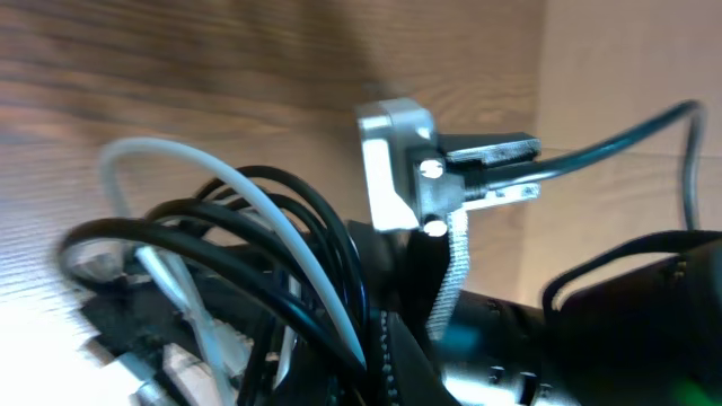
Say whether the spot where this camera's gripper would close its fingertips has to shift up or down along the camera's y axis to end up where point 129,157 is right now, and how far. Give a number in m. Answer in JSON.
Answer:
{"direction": "up", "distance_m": 0.066}

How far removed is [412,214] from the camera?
115mm

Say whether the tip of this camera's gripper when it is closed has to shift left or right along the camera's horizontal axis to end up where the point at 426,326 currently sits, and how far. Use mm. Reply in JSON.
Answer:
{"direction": "right", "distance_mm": 24}

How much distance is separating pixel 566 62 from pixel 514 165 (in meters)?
0.777

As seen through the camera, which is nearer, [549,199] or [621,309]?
[621,309]

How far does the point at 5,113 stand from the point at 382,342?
255 millimetres

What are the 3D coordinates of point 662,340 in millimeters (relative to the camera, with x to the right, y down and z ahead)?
(87, 40, 105)

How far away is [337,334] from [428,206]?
50mm

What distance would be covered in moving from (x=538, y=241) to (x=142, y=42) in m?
0.839

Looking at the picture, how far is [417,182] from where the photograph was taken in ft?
0.359

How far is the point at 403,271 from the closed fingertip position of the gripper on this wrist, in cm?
6.2

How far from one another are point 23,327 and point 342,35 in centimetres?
34.6

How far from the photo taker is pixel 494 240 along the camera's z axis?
0.750m

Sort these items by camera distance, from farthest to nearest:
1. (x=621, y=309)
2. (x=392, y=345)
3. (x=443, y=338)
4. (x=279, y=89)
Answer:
(x=279, y=89)
(x=443, y=338)
(x=621, y=309)
(x=392, y=345)

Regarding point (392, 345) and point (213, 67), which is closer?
point (392, 345)

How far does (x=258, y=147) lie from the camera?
324 millimetres

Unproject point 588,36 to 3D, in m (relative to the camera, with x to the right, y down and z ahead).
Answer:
(0.438, -0.325, 0.707)

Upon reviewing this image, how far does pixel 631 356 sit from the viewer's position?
0.113m

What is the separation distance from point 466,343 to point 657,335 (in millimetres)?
61

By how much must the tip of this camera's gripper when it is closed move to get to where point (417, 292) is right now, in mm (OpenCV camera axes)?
(22, 1, 46)

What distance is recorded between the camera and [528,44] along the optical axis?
2.345 feet

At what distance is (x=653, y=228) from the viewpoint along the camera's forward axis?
688 mm

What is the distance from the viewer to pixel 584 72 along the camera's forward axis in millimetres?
722

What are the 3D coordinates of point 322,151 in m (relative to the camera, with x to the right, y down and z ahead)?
(-0.043, -0.053, 0.379)

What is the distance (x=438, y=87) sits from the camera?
51.4cm

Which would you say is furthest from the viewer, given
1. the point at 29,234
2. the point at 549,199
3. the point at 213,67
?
the point at 549,199

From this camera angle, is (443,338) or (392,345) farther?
(443,338)
